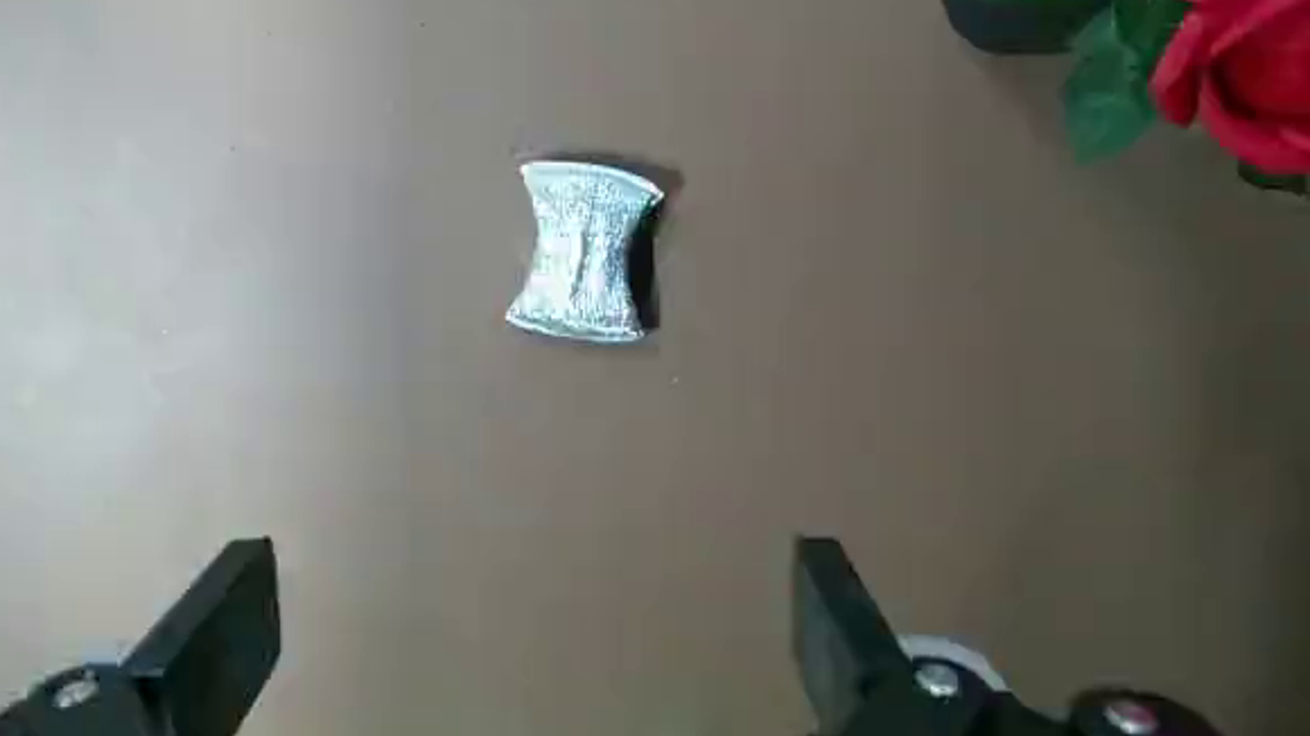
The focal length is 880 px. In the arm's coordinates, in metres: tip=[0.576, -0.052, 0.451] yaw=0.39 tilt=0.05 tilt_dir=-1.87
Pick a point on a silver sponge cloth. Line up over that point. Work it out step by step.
Silver sponge cloth: pixel (588, 256)
Going straight down, the gripper lands at: (598, 225)
Gap right in the image ~ -0.007 m
Gap up in the image ~ -0.022 m
Image right, in the arm's axes = (cos(yaw), sin(yaw)) = (cos(0.39), sin(0.39)) = (0.925, 0.380)
Image up, in the arm's axes = (-sin(yaw), cos(yaw)) = (-0.380, 0.925)
Move = gap right * image right + gap up * image up = -0.007 * (0.925, 0.380) + (-0.022) * (-0.380, 0.925) = (0.002, -0.023) m
Target = tip + move = (0.576, -0.052) + (0.002, -0.023) = (0.578, -0.075) m
Distance to move = sqrt(0.002**2 + (-0.023)**2) = 0.023 m
Lined up already (within 0.02 m)? 0.023 >= 0.02, so no
